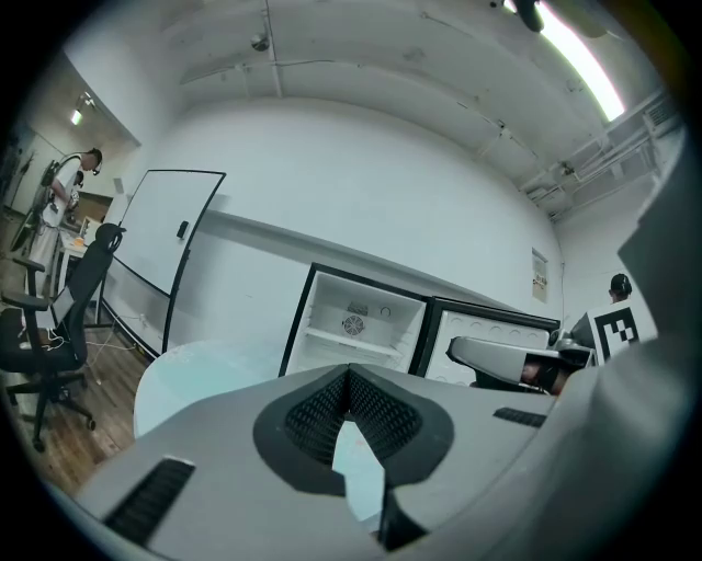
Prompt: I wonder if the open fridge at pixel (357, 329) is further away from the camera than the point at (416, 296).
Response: yes

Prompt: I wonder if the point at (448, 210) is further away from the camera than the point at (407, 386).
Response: yes

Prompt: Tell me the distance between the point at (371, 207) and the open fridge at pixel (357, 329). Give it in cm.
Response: My estimate is 83.8 cm.

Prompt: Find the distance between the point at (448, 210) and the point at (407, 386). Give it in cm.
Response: Close to 147.7 cm.

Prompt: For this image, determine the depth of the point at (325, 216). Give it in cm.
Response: 105.5 cm from the camera.

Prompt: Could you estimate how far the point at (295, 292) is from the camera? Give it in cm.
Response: It's roughly 110.0 cm from the lens.

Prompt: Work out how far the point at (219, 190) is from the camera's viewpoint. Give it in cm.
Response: Looks like 100.0 cm.

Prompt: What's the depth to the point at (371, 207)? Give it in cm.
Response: That's 110.1 cm.

